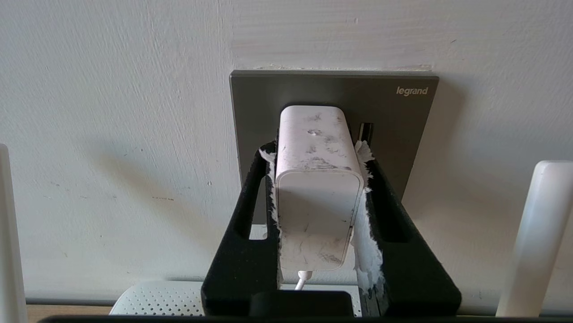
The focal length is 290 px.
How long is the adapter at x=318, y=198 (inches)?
Probably 2.8 in.
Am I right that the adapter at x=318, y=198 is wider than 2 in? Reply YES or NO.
NO
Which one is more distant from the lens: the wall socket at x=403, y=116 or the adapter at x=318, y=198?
The wall socket is deeper.
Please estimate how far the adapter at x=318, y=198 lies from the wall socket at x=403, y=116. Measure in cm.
Best guess: 6.8 cm.
